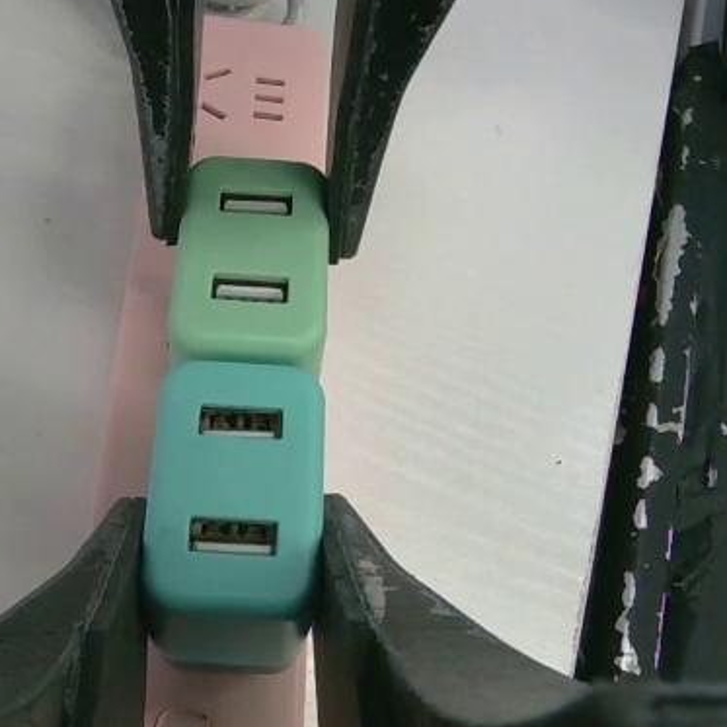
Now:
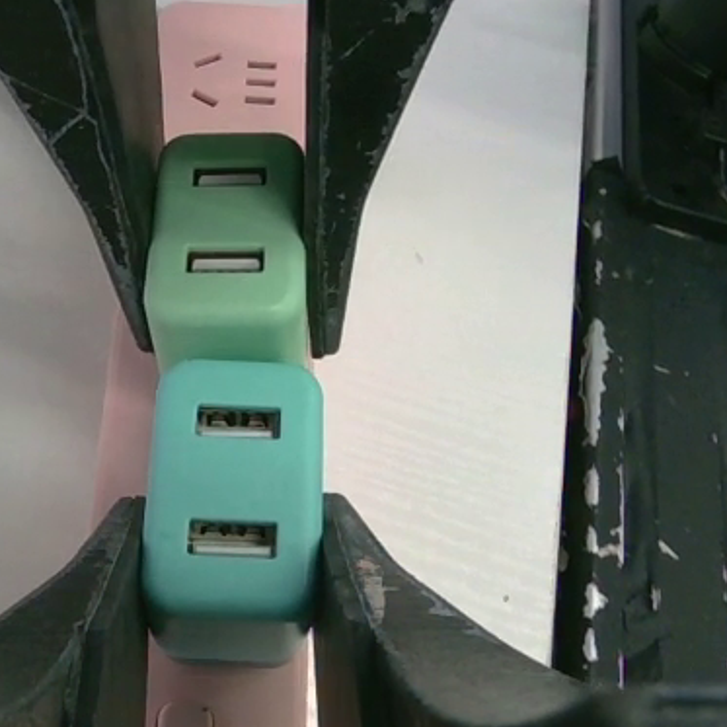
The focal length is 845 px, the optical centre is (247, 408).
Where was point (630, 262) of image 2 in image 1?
[718, 150]
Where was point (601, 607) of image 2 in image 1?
[655, 479]
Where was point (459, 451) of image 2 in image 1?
[523, 319]
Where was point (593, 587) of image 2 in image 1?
[649, 460]
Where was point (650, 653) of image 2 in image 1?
[701, 528]
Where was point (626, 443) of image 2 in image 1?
[697, 327]
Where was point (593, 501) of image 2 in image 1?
[657, 379]
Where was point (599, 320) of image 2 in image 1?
[680, 205]
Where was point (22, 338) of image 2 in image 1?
[93, 176]
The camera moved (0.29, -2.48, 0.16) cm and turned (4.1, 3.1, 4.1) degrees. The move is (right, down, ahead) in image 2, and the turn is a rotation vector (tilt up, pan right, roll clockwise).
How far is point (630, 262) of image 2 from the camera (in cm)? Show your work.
In image 1: (718, 150)
Lens distortion: small
With the camera's turn undone = (718, 150) rotated by (-4.1, -3.1, -4.1) degrees = (635, 191)
Disparity in y = 191 - 262 = -71 px
Pixels from centre = 191 - 408 = -217 px
Depth = (focal length · move down - pixels from centre · move ahead) / disparity = (845 · (-2.48) - (-217) · 0.16) / (-71) = (-2095.6 - (-34.72)) / (-71) = -2060.88 / (-71) = 29.0 cm
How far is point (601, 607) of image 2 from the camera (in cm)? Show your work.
In image 1: (655, 479)
Lens distortion: small
With the camera's turn undone = (655, 479) rotated by (-4.1, -3.1, -4.1) degrees = (609, 510)
Disparity in y = 510 - 607 = -97 px
Pixels from centre = 510 - 408 = 102 px
Depth = (focal length · move down - pixels from centre · move ahead) / disparity = (845 · (-2.48) - 102 · 0.16) / (-97) = (-2095.6 - 16.32) / (-97) = -2111.92 / (-97) = 21.8 cm
